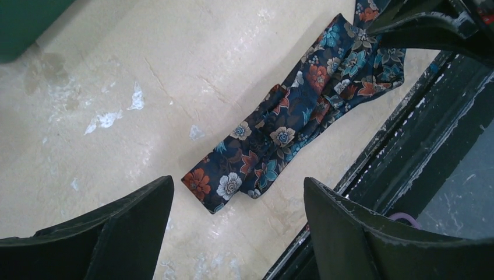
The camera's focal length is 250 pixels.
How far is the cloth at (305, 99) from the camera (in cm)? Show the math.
Real size ≈ 27.1 cm
Opposite edges: (190, 191), (379, 42)
Size in pixels = √((379 − 190)² + (191 − 42)²) = 241 px
Distance from the camera = focal length × real size ÷ size in pixels = 250 × 27.1 ÷ 241 = 28.1 cm
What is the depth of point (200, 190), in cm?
24.0
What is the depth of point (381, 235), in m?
0.067
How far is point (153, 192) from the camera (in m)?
0.117
